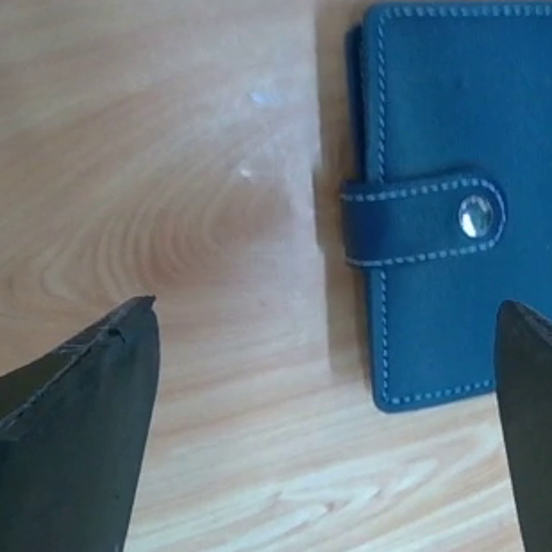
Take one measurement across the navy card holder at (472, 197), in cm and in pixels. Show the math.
Physical size ≈ 10.3 cm
Opposite edges: (472, 395), (477, 2)
Size in pixels = √((477 − 472)² + (395 − 2)²) = 393 px
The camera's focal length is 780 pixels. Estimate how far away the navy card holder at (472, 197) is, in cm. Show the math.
Distance from the camera = focal length × physical size / size in pixels = 780 × 10.3 / 393 = 20.4 cm
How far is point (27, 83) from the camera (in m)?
0.169
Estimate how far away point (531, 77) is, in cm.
19.8
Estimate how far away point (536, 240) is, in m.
0.208
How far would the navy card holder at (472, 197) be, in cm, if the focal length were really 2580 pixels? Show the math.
Distance from the camera = focal length × physical size / size in pixels = 2580 × 10.3 / 393 = 67.6 cm
